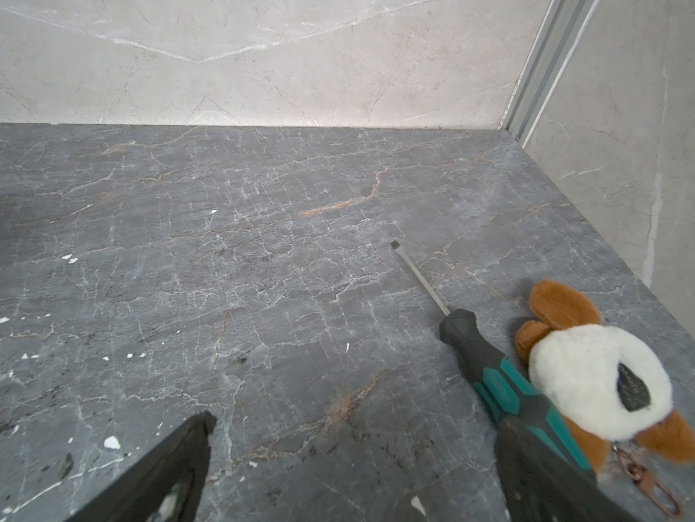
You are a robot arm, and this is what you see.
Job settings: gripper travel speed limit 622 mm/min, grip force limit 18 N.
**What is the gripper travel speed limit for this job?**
622 mm/min

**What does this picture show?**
A gripper's dark fingers reach over a grey marble-patterned surface holding a screwdriver and a plush keychain toy, with pale stone-look walls behind.

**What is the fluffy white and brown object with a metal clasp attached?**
It is a small plush toy keychain.

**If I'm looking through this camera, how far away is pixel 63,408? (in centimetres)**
17.1 centimeters

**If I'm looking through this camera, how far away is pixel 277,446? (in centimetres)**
16.2 centimeters

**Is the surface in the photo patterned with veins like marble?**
Yes, the surface has marble-like veins.

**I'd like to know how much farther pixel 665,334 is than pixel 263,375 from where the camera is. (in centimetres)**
2.9 centimeters

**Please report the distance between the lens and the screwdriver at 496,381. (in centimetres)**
16.2 centimeters

